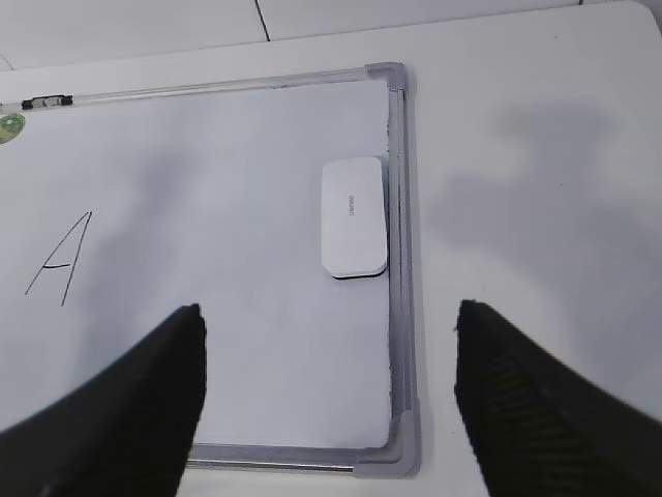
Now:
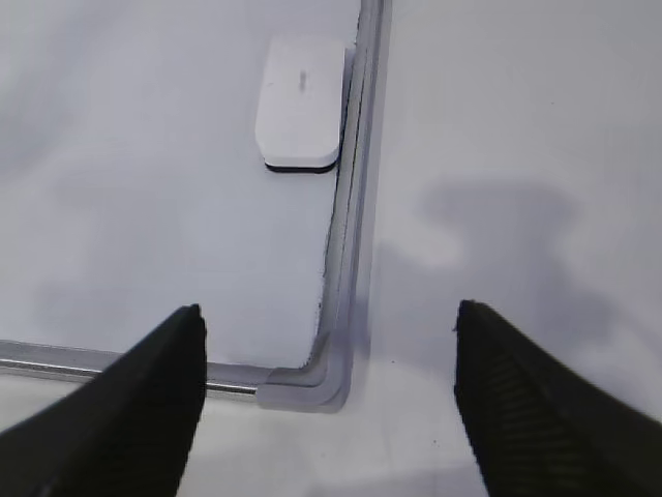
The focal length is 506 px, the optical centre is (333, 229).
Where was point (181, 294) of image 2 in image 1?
[284, 391]
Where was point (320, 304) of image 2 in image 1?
[390, 393]
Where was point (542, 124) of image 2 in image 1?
[553, 206]
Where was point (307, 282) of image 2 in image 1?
[378, 373]
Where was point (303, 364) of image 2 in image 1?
[384, 444]
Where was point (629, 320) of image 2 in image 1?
[637, 380]
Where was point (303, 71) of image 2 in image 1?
[351, 196]
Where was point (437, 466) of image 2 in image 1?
out of view
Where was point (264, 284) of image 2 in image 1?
[345, 377]
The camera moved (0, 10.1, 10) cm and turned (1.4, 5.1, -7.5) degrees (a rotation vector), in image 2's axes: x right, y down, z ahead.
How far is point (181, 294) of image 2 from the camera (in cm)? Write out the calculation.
In image 1: (284, 391)
Lens distortion: small
Without the rotation = (284, 391) rotated by (-1.4, -5.1, 7.5) degrees = (215, 396)
Parallax in y = 396 - 294 = 102 px
Pixels from centre = 396 - 229 = 167 px
Depth = (focal length * move down - pixels from centre * move ahead) / parallax = (506 * 10.1 - 167 * 10) / 102 = (5110.6 - 1670) / 102 = 3440.6 / 102 = 33.7 cm
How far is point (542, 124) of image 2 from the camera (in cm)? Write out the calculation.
In image 1: (553, 206)
Lens distortion: small
Without the rotation = (553, 206) rotated by (-1.4, -5.1, 7.5) degrees = (502, 244)
Parallax in y = 244 - 124 = 120 px
Pixels from centre = 244 - 229 = 15 px
Depth = (focal length * move down - pixels from centre * move ahead) / parallax = (506 * 10.1 - 15 * 10) / 120 = (5110.6 - 150) / 120 = 4960.6 / 120 = 41.3 cm
